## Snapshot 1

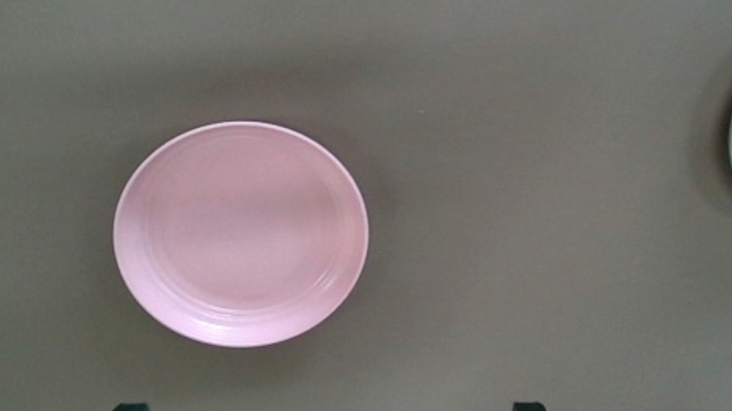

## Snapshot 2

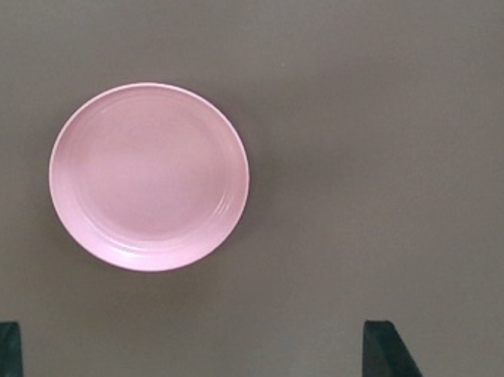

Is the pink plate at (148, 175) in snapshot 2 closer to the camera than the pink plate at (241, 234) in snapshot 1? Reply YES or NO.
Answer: NO
